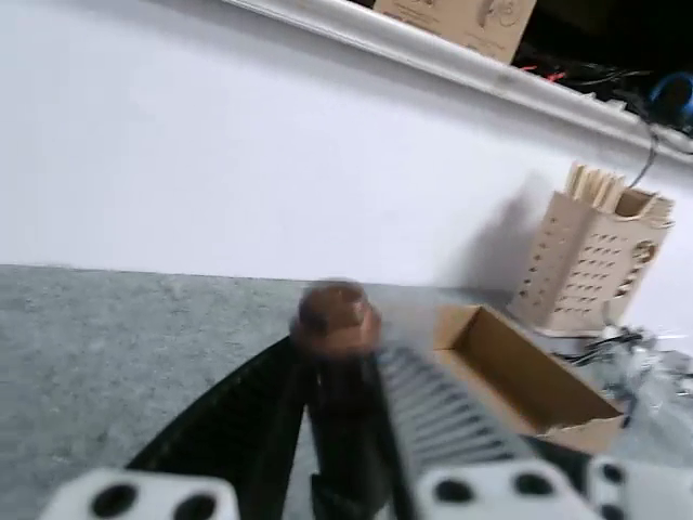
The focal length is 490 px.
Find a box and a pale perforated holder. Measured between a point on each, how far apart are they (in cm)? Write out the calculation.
Box: at (533, 392), depth: about 40.0 cm
Pale perforated holder: at (592, 255), depth: about 50.9 cm
Difference across the image: about 15.3 cm
Depth difference = 50.9 - 40.0 = 10.9 cm
Total distance = sqrt(difference across the image^2 + depth difference^2) = sqrt(15.3^2 + 10.9^2) = 18.8 cm
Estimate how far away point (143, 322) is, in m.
0.364
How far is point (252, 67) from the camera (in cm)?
40.7
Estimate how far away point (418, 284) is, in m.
0.590
